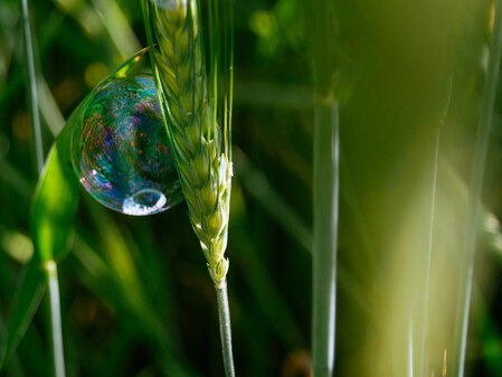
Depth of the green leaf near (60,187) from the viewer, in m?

The green leaf near (60,187) sits about 0.329 m away.

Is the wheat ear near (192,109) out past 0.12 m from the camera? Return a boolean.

True

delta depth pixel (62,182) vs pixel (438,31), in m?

Estimated 0.072 m.

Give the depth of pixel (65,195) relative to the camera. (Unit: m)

Pixel (65,195) sits about 0.330 m away.

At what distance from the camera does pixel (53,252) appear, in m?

About 0.333 m from the camera.

